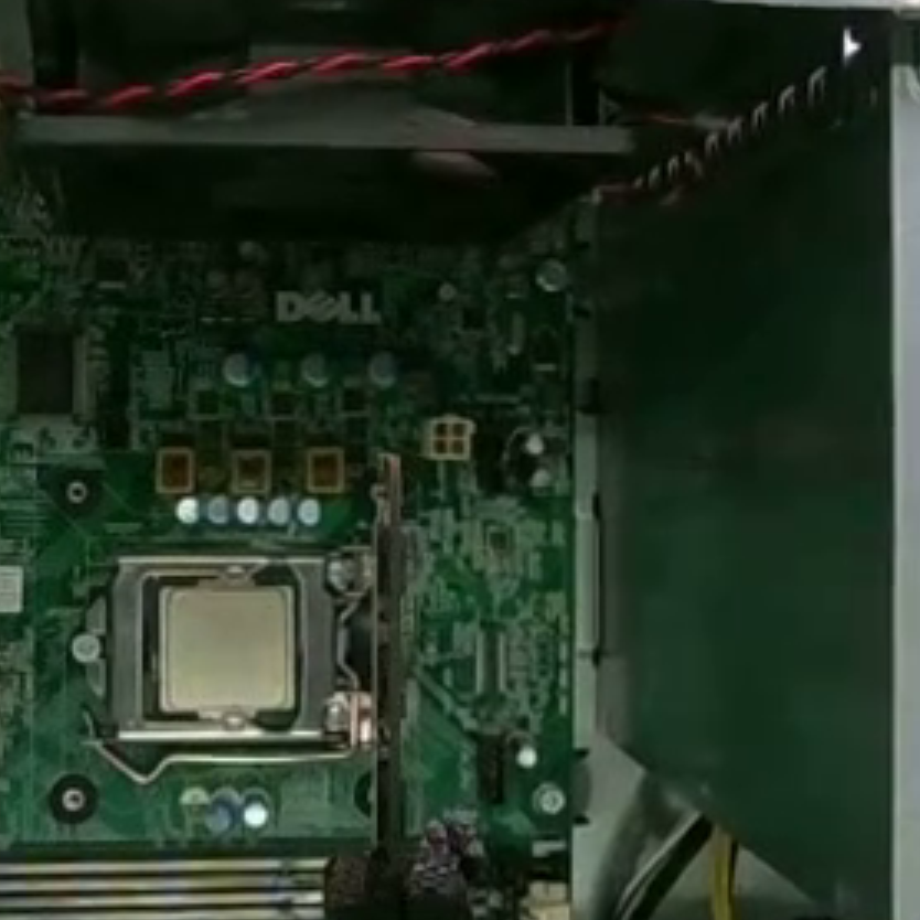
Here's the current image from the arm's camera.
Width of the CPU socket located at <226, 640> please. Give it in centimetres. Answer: 5.5
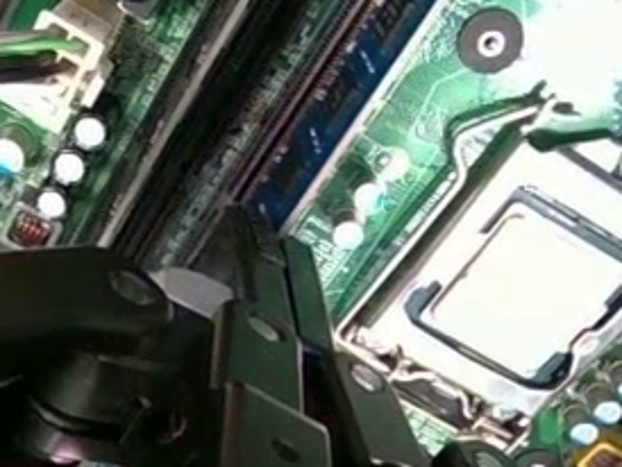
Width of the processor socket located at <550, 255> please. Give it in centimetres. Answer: 5.6
